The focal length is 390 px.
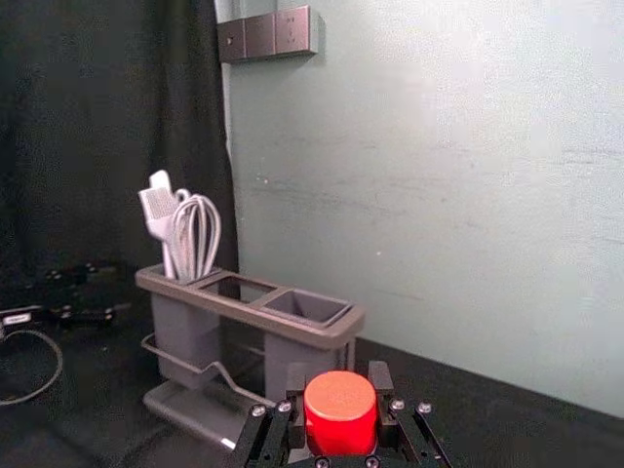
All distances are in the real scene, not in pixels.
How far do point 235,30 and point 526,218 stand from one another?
0.76 metres

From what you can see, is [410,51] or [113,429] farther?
[410,51]

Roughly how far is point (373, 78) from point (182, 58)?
44.7cm

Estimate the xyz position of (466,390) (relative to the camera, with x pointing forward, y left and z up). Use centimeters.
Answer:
(46.9, -19.1, -19.1)

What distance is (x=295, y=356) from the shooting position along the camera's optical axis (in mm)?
311

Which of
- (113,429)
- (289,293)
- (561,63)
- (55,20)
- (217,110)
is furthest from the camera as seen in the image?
(217,110)

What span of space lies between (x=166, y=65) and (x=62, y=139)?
0.28 meters

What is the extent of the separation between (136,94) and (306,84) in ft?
1.23

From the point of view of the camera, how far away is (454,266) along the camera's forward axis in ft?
2.60

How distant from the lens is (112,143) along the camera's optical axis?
2.691 ft

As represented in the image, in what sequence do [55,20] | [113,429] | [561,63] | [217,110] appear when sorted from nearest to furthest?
[113,429] < [561,63] < [55,20] < [217,110]

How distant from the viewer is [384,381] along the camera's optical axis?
0.466 feet

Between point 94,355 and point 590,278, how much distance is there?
2.648 feet

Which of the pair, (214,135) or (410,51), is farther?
(214,135)

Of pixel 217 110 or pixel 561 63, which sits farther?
pixel 217 110

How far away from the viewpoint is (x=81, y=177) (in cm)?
79.3

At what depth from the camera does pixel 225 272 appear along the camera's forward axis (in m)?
0.40

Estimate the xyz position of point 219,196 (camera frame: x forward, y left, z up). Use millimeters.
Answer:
(1051, 250, 105)

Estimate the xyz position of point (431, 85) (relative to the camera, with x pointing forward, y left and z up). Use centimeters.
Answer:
(72.4, -22.8, 28.4)

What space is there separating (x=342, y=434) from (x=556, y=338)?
765mm

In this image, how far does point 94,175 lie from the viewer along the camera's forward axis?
80.9 centimetres

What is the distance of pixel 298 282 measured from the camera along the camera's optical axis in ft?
3.41

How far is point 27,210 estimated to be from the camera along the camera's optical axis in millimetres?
732
